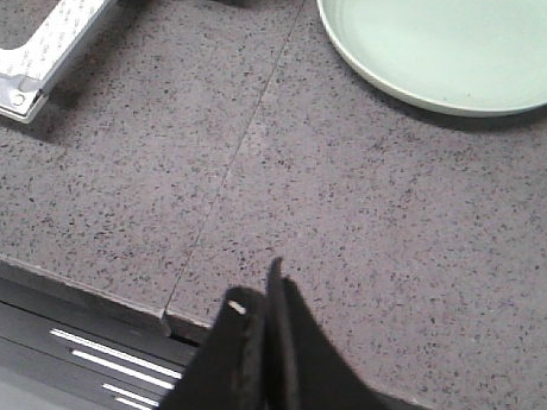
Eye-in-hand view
(1) What's the distance between the surface at column 10, row 79 and the surface at column 472, row 37?
A) 7.4 in B) 4.5 in C) 12.3 in
Solution: C
(2) The surface at column 519, row 349 or the surface at column 0, row 44, which one's closer?
A) the surface at column 0, row 44 B) the surface at column 519, row 349
Solution: B
(3) In this image, which is closer: the surface at column 10, row 79 or the surface at column 539, row 111?
A) the surface at column 539, row 111 B) the surface at column 10, row 79
Solution: B
(4) Give me the range from the camera to the surface at column 472, row 37.
A) 16.5 in B) 7.7 in
Solution: A
(5) Along the viewing direction, how far away is the surface at column 310, row 221?
A) 6.4 in B) 3.0 in C) 13.6 in
Solution: C
(6) depth of the surface at column 18, row 138
A) 8.1 in B) 14.3 in C) 25.3 in
Solution: B
